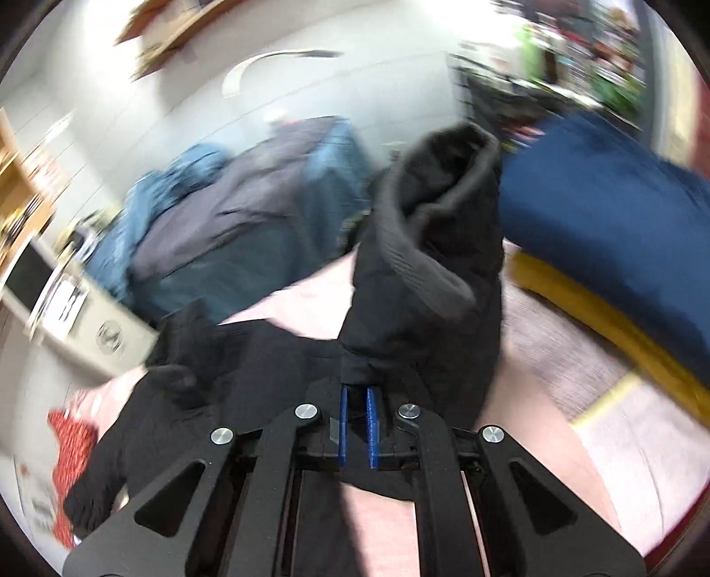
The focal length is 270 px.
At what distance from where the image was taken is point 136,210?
1022 mm

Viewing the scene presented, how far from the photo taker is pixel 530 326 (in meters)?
0.249

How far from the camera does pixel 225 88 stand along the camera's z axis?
2.807ft

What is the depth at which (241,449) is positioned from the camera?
0.064 meters

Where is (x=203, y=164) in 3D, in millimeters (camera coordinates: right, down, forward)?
(-665, -546, 983)

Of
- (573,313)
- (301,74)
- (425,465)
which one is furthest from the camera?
(301,74)

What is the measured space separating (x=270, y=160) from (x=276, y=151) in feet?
0.174

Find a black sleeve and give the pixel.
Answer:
(426, 284)

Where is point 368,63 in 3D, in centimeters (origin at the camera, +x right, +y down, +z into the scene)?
(5.2, -81.4, 74.3)

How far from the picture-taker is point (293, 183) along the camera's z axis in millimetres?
577

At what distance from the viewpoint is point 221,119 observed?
38.95 inches

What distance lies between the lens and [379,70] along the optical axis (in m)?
0.761

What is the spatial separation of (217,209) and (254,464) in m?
0.760

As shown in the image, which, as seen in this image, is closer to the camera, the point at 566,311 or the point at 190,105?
the point at 566,311

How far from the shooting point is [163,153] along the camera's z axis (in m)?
1.132

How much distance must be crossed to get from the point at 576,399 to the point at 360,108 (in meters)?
1.104

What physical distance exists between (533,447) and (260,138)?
1363mm

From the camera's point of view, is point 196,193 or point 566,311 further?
point 196,193
